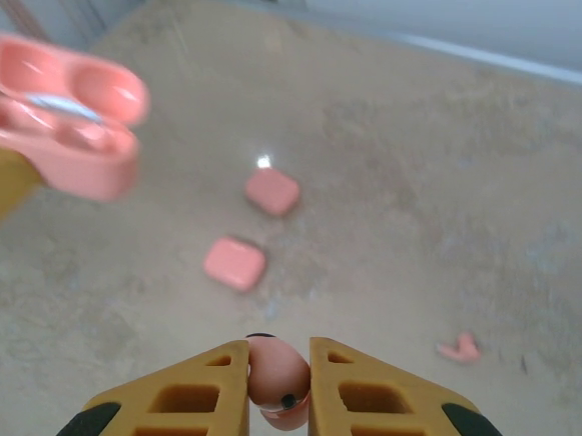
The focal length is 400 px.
**Question:** The loose earbud at x=460, y=349 is how far from the closed case at x=271, y=190, in mm? Leave out the unit.
**Answer:** 233

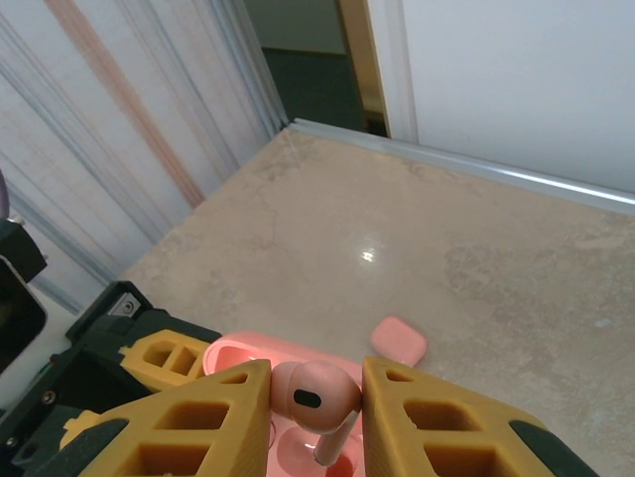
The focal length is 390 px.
**Question:** The spare pink case at x=399, y=340 is how far from the counter at x=476, y=259, in mm? Leave out the unit.
**Answer:** 151

